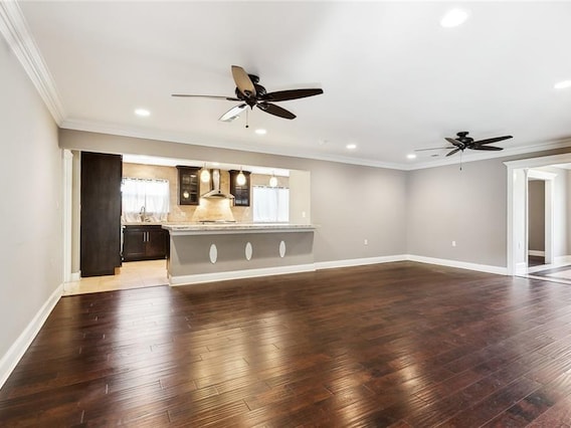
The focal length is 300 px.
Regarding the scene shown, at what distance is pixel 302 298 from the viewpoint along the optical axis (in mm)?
4306

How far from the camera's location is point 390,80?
121 inches

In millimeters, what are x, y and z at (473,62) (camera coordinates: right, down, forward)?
(1716, -1375, 2662)

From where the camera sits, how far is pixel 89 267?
580 cm

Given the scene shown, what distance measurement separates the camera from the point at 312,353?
2.59 metres

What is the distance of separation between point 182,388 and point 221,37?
262 centimetres

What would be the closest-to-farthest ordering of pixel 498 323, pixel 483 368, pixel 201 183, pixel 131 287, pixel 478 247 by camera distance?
pixel 483 368 < pixel 498 323 < pixel 131 287 < pixel 478 247 < pixel 201 183

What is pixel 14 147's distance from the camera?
2563 mm

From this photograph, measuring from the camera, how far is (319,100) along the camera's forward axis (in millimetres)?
3666

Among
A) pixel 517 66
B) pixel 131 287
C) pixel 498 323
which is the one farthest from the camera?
pixel 131 287

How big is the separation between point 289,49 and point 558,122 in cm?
432

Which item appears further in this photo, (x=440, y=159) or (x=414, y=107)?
(x=440, y=159)

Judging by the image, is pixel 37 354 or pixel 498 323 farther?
pixel 498 323

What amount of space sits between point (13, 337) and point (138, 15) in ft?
8.77

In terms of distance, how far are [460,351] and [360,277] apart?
3149 mm

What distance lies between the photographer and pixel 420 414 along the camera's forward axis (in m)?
1.76

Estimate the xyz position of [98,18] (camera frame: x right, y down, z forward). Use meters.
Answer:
(-1.34, -1.41, 2.22)

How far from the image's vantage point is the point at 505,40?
2314 mm

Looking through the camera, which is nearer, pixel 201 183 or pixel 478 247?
pixel 478 247

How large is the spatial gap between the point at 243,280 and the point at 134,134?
3077 millimetres

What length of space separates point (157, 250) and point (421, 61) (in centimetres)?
756

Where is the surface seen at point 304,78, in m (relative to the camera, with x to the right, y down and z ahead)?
(0.19, -1.38, 3.07)

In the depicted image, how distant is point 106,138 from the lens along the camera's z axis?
4.84 m
